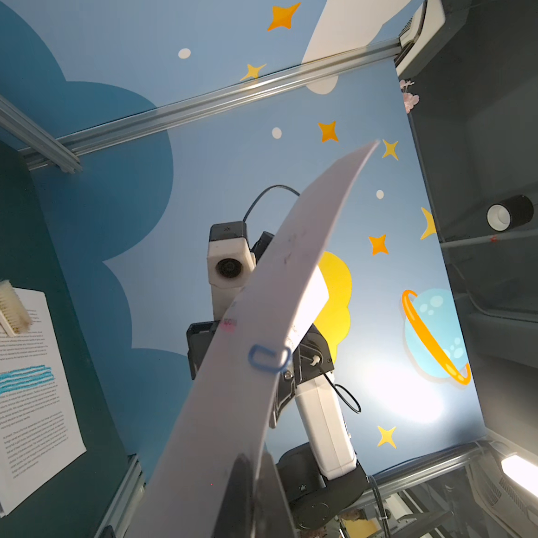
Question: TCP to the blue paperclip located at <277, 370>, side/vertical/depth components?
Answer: 0.009 m right / 0.017 m up / 0.018 m forward

